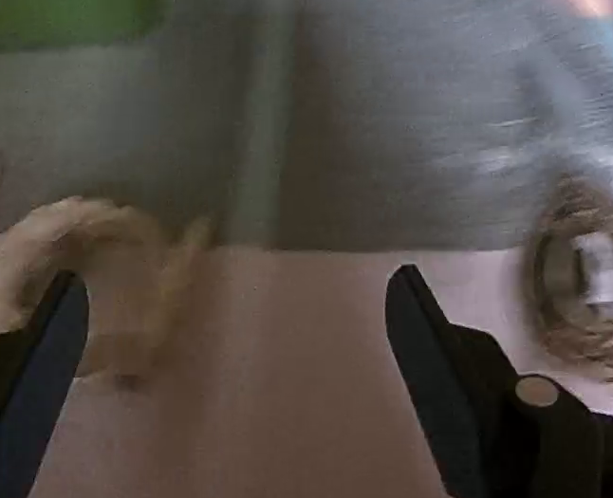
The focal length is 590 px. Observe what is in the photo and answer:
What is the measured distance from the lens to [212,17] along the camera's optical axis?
26.6 cm

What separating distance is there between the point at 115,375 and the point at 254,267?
61 millimetres

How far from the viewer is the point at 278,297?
0.652 feet

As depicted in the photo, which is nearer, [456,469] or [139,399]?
[456,469]

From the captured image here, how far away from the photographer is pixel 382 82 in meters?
0.241

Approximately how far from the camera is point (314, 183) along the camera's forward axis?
219mm

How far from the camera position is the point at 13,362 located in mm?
82

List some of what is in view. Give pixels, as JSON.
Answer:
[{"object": "cream bracelet", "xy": [99, 263]}]

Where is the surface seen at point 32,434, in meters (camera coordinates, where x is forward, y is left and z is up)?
(0.081, 0.041, -0.031)

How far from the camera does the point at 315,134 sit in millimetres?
230

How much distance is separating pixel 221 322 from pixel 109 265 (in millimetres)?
48

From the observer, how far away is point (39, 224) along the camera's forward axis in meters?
0.175

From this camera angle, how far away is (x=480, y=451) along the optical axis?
7.6 cm

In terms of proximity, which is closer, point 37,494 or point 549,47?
point 37,494

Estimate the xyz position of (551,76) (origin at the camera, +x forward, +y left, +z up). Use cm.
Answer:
(23.2, -10.9, 7.0)

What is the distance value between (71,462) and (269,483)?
0.063 metres

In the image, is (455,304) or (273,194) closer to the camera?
(455,304)

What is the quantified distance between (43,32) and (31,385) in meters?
0.227
